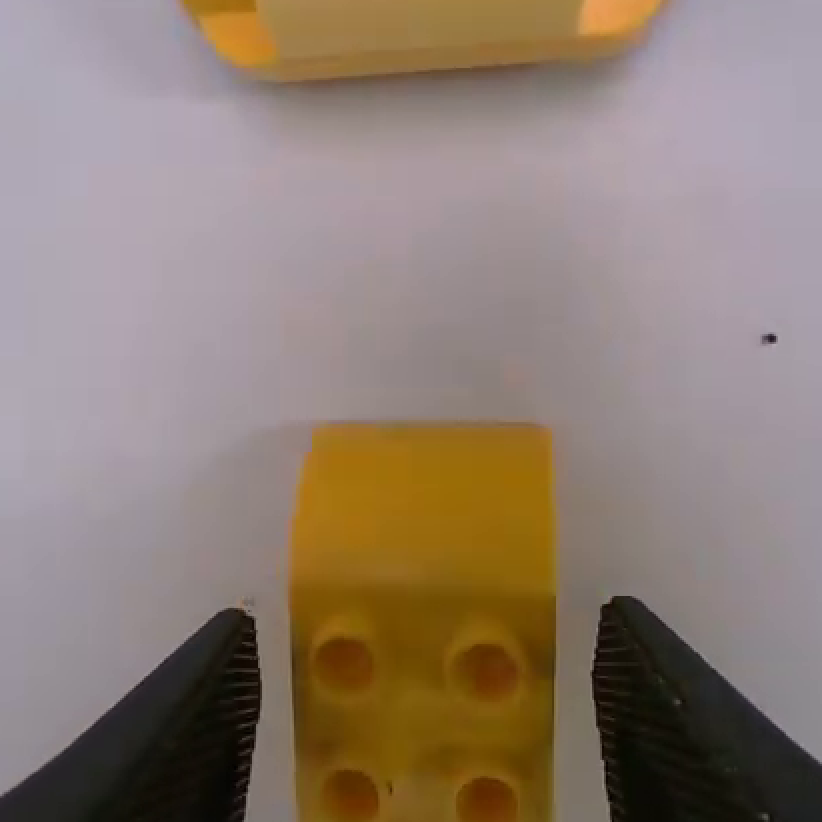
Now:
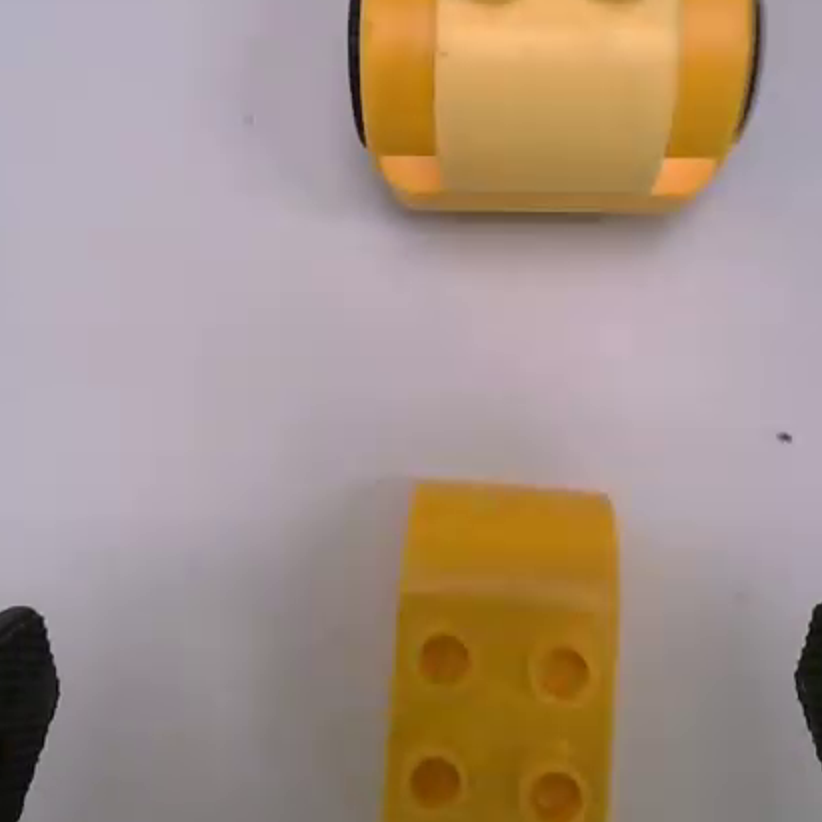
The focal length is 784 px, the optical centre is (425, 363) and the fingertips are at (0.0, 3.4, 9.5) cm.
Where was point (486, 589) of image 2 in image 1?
[390, 579]
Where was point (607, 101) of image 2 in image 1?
out of view
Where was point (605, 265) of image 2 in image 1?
[534, 127]
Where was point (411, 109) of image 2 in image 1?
out of view
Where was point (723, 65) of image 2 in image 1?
out of view
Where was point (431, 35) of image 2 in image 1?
out of view
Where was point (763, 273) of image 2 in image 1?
[739, 121]
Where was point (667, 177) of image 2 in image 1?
[596, 7]
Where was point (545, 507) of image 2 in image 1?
[464, 457]
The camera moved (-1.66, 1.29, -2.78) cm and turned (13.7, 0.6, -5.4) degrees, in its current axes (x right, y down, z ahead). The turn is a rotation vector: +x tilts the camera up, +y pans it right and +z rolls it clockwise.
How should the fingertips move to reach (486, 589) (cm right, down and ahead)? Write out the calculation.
Match in image 1: (390, 579)
Lens distortion: small
Corrected for the turn = (390, 579) rotated by (-13.7, -0.6, 5.4) degrees = (346, 794)
Shift in y = 794 - 589 = 205 px
Pixels from centre = 794 - 363 = 431 px
Depth = (focal length · move down - pixels from centre · move ahead) / shift = (784 · 1.29 - 431 · (-2.78)) / 205 = (1011.36 - (-1198.18)) / 205 = 2209.54 / 205 = 10.8 cm
Right of the camera = (x - centre x) · depth / focal length = (486 - 425) · 10.8 / 784 = 0.8 cm
Down from the camera = (y - centre y) · depth / focal length = (589 - 363) · 10.8 / 784 = 3.1 cm
Offset = (right, down, depth) - fingertips = (0.8, 3.1, 10.8) - (0.0, 3.4, 9.5) = (0.8, -0.3, 1.3) cm
Between the fingers? maybe
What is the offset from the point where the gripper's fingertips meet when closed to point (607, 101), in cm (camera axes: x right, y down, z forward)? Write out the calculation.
Match in image 1: out of view, so can't triangulate
Depth by eye ≈ 10.5 cm
Right of the camera = (x - centre x) · depth / focal length = (607 - 425) · 10.5 / 784 = 2.4 cm
Down from the camera = (y - centre y) · depth / focal length = (101 - 363) · 10.5 / 784 = -3.5 cm
Offset = (right, down, depth) - fingertips = (2.4, -3.5, 10.5) - (0.0, 3.4, 9.5) = (2.4, -6.9, 1.0) cm
Between the fingers? no
